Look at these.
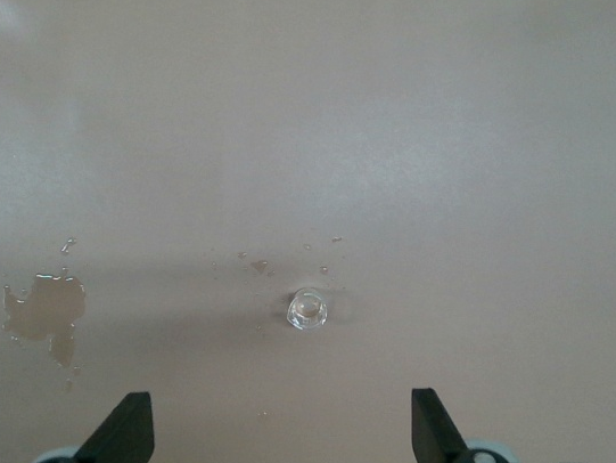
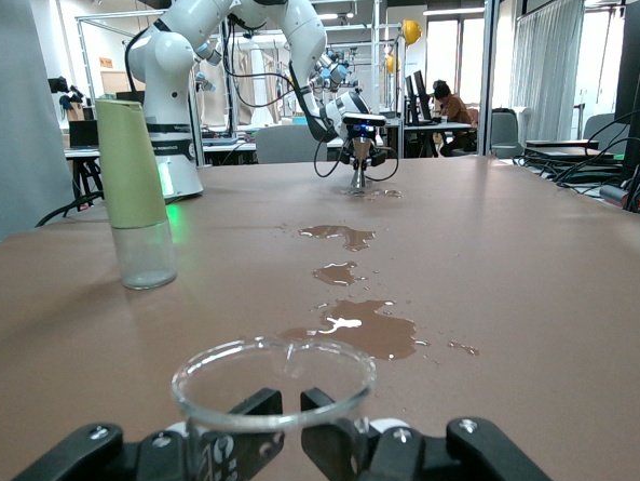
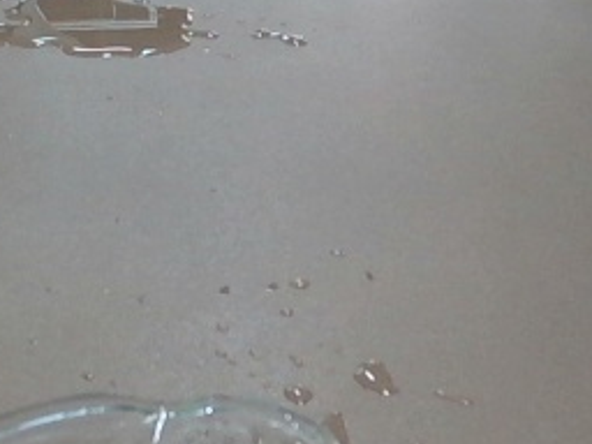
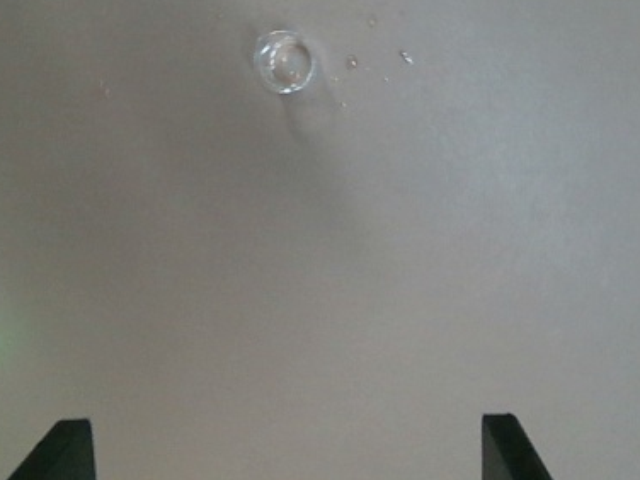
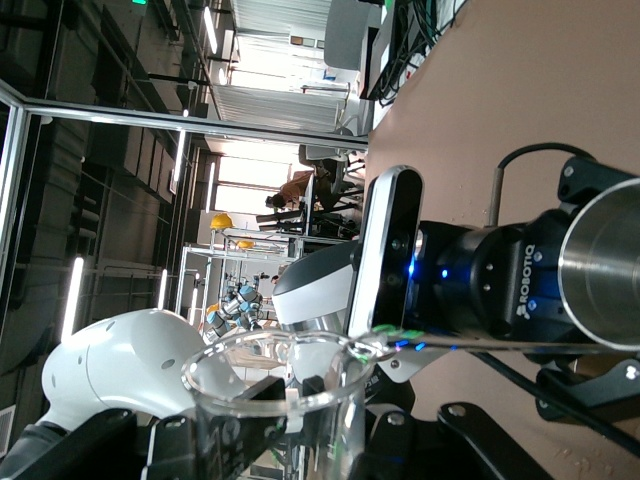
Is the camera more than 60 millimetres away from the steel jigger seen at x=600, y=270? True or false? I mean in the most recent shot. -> True.
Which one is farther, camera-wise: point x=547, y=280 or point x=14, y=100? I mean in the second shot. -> Point x=14, y=100.
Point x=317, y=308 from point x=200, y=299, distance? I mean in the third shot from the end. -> approx 33 millimetres
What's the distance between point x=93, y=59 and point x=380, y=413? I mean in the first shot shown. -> 659 millimetres
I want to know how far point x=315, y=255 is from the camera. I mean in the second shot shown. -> 644 millimetres or so.
